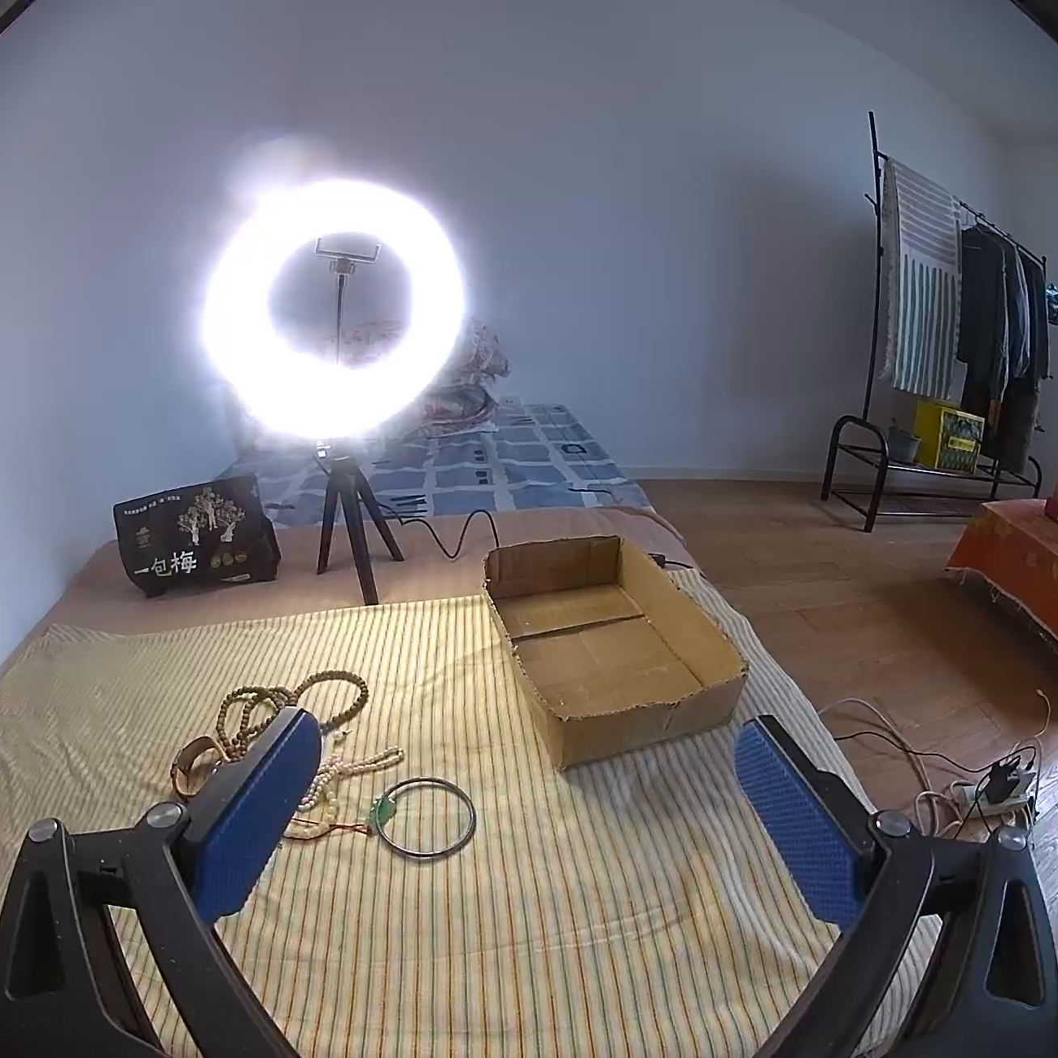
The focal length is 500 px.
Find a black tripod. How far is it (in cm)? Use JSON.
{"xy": [349, 487], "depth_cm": 55.9}
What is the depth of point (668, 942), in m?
0.232
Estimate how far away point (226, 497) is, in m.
0.574
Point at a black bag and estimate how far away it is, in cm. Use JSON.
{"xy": [195, 534], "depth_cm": 56.5}
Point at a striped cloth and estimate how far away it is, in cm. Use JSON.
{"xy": [621, 905], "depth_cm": 25.9}
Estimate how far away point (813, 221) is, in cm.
146.1
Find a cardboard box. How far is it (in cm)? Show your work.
Position in the image: (621, 662)
Opposite edges: (515, 666), (698, 607)
Apparent span = √((698 − 515)² + (666 − 607)²) = 192 px
Real span ≈ 18.1 cm
Depth = focal length × real span ÷ apparent span = 500 × 18.1 ÷ 192 = 47.1 cm
